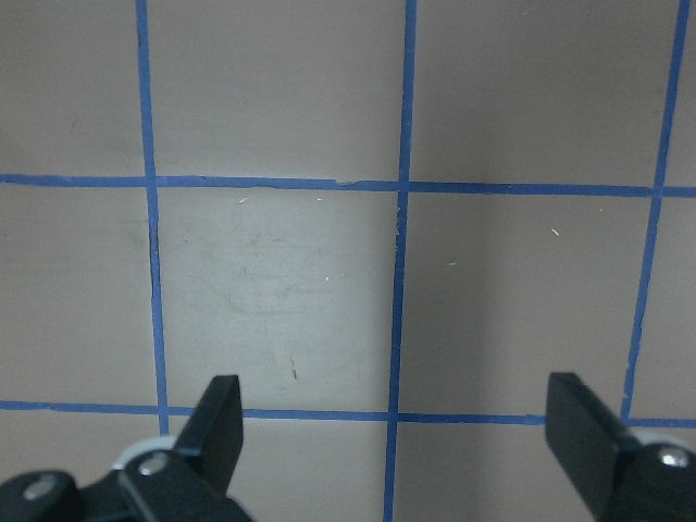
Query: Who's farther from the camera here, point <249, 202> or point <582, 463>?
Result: Point <249, 202>.
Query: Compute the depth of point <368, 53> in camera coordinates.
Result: ~460 millimeters.
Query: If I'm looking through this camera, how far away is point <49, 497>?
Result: ~88 millimeters.
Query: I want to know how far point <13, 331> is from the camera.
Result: ~506 millimeters.
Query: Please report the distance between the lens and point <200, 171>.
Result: ~479 millimeters.
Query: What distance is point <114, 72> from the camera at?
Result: ~464 millimeters.
